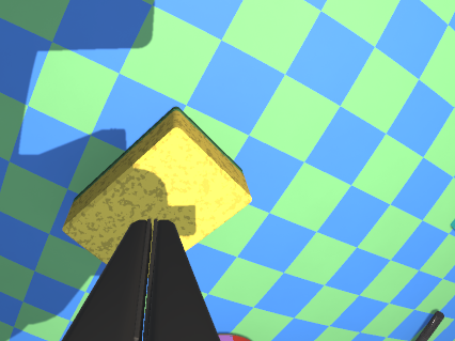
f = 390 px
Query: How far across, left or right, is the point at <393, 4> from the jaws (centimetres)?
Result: Right: 14 centimetres
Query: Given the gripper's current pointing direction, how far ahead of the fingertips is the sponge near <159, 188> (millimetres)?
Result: About 90 millimetres
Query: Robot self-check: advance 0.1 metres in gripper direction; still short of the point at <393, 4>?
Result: Yes
